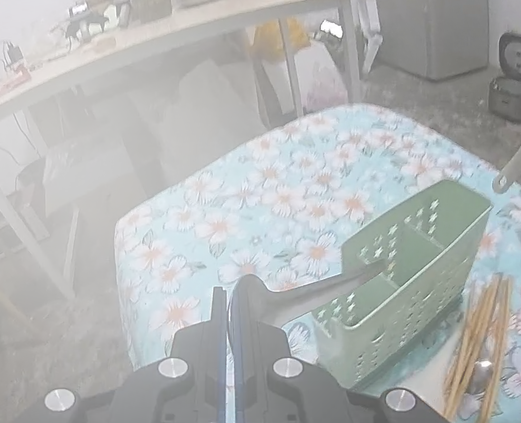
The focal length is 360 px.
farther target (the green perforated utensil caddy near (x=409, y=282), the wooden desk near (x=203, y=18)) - the wooden desk
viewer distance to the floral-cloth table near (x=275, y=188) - 56.9 cm
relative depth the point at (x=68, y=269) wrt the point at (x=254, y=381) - 111.2 cm
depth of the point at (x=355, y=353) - 25.0 cm
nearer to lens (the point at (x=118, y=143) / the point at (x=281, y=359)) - the point at (x=281, y=359)
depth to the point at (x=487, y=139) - 140.9 cm
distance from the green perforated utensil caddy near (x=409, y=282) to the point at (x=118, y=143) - 103.1 cm
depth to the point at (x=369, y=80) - 206.8 cm
